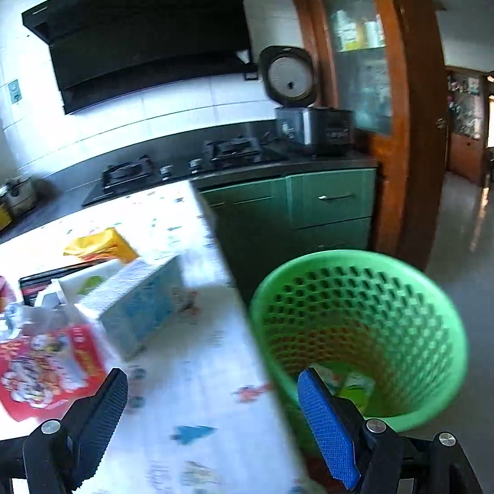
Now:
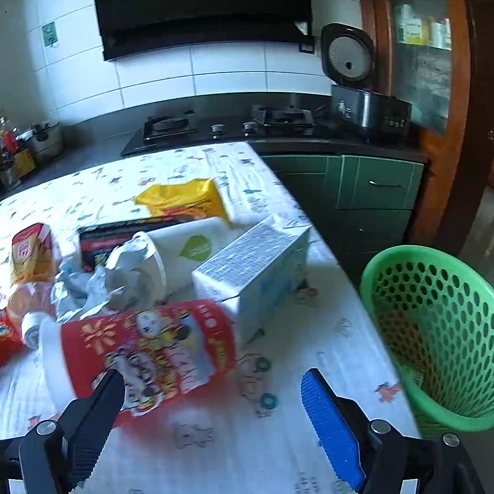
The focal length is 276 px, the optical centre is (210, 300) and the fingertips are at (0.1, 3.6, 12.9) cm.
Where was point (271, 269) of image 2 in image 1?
[132, 296]
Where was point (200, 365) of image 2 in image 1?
[72, 369]
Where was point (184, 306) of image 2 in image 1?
[66, 329]
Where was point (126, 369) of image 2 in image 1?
[22, 370]
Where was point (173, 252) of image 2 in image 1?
[73, 291]
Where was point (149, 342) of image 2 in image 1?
[37, 353]
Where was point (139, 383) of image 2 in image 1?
[30, 380]
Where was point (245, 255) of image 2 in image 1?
[113, 287]
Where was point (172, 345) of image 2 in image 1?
[51, 354]
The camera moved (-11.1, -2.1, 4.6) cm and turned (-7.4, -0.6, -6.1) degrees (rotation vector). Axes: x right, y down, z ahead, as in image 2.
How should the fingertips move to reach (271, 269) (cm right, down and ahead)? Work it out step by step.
Match in image 1: (132, 296)
Lens distortion: small
With the camera's turn undone = (132, 296) rotated by (7.4, 0.6, 6.1) degrees = (137, 252)
Shift in x = 137 − 271 = -134 px
Pixels from centre = 137 − 210 = -73 px
Depth = (focal length × move right − pixels from centre × move ahead) ÷ shift = (276 × (-11.1) − (-73) × 4.6) ÷ (-134) = (-3063.6 − (-335.8)) ÷ (-134) = -2727.8 ÷ (-134) = 20.4 cm
Right of the camera = (x − centre x) × depth ÷ focal length = (271 − 210) × 20.4 ÷ 276 = 4.5 cm
Down from the camera = (y − centre y) × depth ÷ focal length = (269 − 300) × 20.4 ÷ 276 = -2.3 cm
Offset = (right, down, depth) − fingertips = (4.5, -2.3, 20.4) − (0.1, 3.6, 12.9) = (4.4, -5.9, 7.5) cm
Between the fingers? no
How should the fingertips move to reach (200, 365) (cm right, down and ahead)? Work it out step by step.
Match in image 1: (72, 369)
Lens distortion: too large to triangulate
Depth ≈ 16.6 cm
Right of the camera = (x − centre x) × depth ÷ focal length = (200 − 210) × 16.6 ÷ 276 = -0.6 cm
Down from the camera = (y − centre y) × depth ÷ focal length = (365 − 300) × 16.6 ÷ 276 = 3.9 cm
Offset = (right, down, depth) − fingertips = (-0.6, 3.9, 16.6) − (0.1, 3.6, 12.9) = (-0.7, 0.3, 3.7) cm
Between the fingers? no
